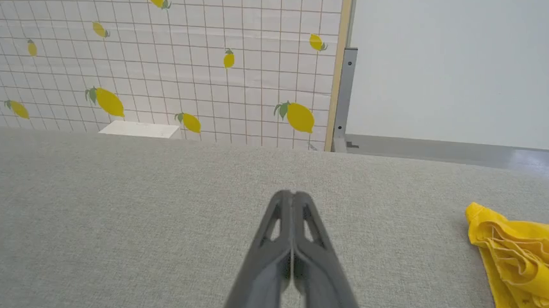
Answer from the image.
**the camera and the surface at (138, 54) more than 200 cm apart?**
no

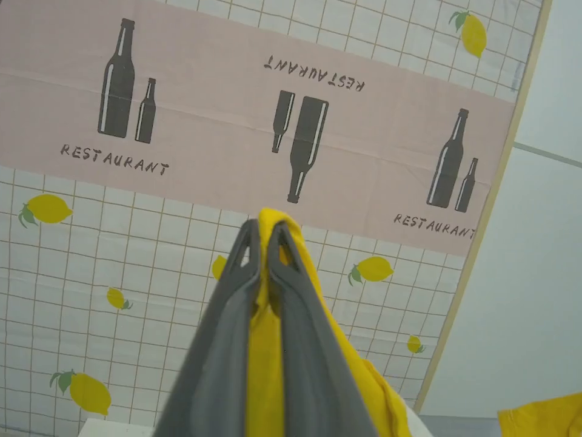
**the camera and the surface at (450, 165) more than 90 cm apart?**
no

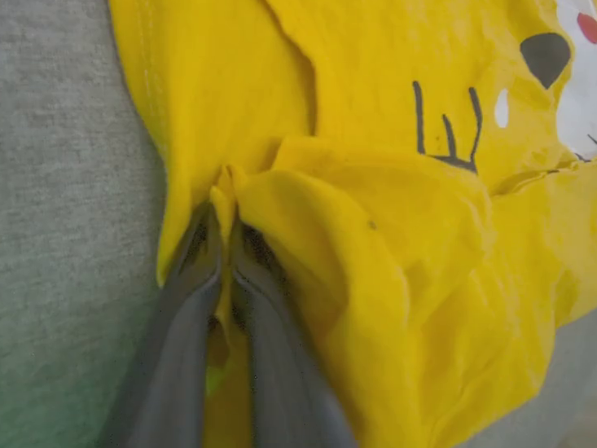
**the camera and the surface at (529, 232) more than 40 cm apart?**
no

